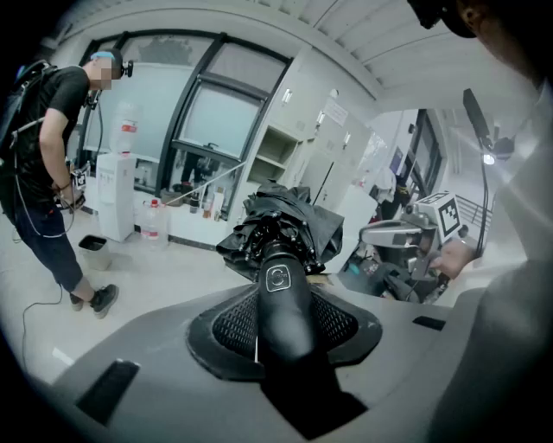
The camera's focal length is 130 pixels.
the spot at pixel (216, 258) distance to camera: 1.4 meters
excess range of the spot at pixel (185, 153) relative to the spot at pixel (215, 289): 0.2 meters
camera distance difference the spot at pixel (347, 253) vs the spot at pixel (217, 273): 0.2 meters
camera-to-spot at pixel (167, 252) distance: 1.1 meters
